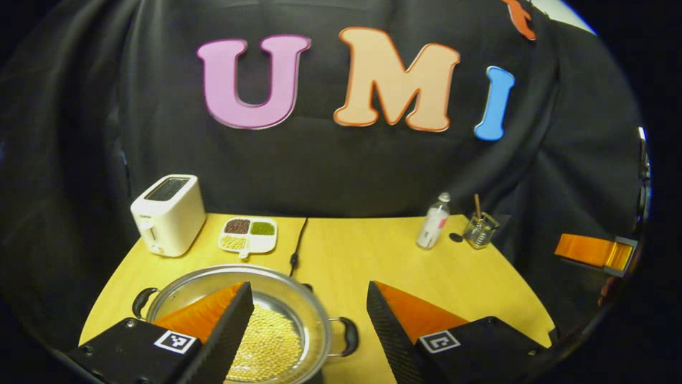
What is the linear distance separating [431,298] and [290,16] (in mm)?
888

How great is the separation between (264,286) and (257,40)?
663 mm

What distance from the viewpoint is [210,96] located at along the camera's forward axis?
0.525 meters

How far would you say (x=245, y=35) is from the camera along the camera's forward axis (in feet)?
1.460

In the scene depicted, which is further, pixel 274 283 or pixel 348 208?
pixel 348 208

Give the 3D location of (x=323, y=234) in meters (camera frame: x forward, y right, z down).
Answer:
(0.680, -0.052, 0.145)

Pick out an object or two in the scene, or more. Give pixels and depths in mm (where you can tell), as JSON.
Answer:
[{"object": "glass holder", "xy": [480, 229]}, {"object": "wooden table", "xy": [381, 261], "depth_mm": 591}, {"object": "white toaster", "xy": [167, 214], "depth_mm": 414}, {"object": "divided bean tray", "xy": [247, 235], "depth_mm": 598}, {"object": "steel pot", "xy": [288, 301], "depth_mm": 340}, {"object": "small bottle", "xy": [433, 222], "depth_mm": 613}]

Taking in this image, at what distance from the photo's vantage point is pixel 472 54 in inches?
20.46

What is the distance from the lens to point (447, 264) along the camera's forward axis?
23.25 inches

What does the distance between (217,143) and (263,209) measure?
11.31 inches

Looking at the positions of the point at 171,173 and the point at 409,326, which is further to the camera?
the point at 171,173

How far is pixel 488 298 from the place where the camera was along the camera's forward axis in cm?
44.7

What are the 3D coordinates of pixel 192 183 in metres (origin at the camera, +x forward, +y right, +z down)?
(0.541, -0.410, -0.025)

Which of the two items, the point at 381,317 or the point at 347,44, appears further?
the point at 347,44

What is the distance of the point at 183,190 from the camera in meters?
0.499

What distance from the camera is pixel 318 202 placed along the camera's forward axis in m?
0.735

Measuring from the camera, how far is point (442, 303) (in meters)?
0.446

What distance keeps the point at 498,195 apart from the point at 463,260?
0.466m
